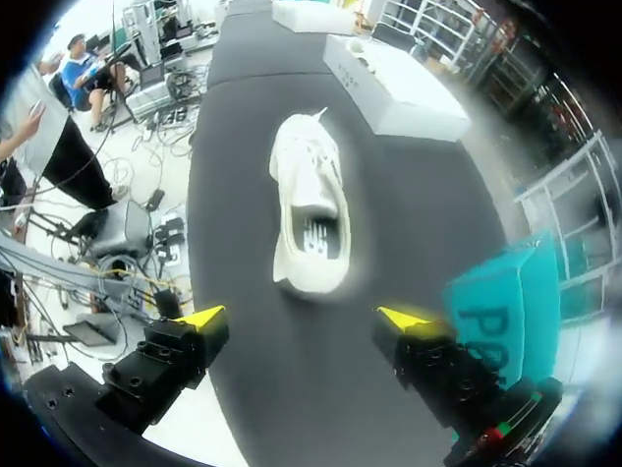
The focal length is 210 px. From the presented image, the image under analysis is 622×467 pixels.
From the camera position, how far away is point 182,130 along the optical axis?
1.227 m

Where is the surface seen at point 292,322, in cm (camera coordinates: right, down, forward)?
(-2.4, 11.9, 25.7)

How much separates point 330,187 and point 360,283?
0.145 metres

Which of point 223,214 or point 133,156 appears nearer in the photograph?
point 223,214

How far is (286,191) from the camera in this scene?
226 millimetres

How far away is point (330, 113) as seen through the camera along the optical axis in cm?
39.5

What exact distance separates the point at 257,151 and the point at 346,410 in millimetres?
447

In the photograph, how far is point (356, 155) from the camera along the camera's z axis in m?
0.362

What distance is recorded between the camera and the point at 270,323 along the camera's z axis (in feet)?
0.831

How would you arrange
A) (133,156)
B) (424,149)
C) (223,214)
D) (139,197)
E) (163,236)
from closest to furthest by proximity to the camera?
(223,214) < (424,149) < (163,236) < (139,197) < (133,156)

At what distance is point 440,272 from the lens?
313 mm

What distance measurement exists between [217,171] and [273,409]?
0.383 metres

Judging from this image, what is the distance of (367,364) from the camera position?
0.823ft

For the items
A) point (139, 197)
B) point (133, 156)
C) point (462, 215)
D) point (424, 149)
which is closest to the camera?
point (462, 215)

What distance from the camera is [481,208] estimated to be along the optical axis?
0.385 metres

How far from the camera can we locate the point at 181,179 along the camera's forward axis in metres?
1.102

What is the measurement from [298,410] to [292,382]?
0.165 feet

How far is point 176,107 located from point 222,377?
1.955 metres

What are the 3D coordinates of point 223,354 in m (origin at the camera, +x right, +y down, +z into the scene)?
(-0.117, 0.164, 0.229)

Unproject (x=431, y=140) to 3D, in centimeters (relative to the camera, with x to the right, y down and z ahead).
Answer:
(31.0, -23.7, 42.5)

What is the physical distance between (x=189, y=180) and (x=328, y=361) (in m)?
0.360

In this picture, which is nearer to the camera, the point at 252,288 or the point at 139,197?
the point at 252,288
